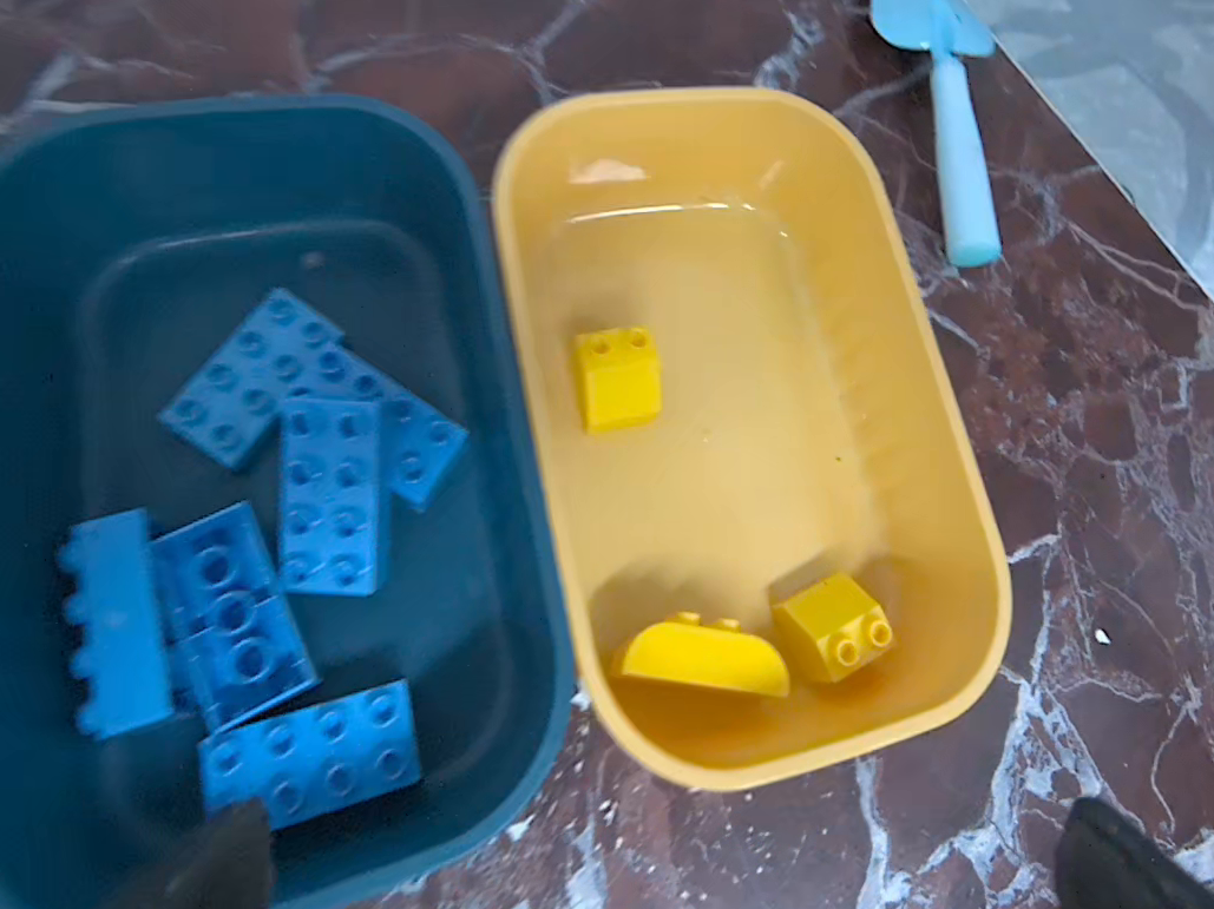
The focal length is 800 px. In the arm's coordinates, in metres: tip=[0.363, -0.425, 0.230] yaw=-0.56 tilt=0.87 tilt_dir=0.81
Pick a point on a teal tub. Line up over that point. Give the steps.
Teal tub: at (10, 429)
Spot straight below the gripper: (529, 787)
Gap right in the picture ≈ -0.165 m
Gap up in the picture ≈ 0.097 m
Picture right, in the arm's axes = (cos(yaw), sin(yaw)) = (cos(-0.56), sin(-0.56)) = (0.847, -0.531)
Picture up, in the arm's axes = (-sin(yaw), cos(yaw)) = (0.531, 0.847)
Move = gap right × picture right + gap up × picture up = -0.165 × (0.847, -0.531) + 0.097 × (0.531, 0.847) = (-0.088, 0.170) m
New position = tip + move = (0.363, -0.425) + (-0.088, 0.170) = (0.275, -0.255) m
Length of the move = √((-0.088)² + 0.170²) = 0.191 m
Lined up already (within 0.02 m)? 0.191 ≥ 0.02, so no
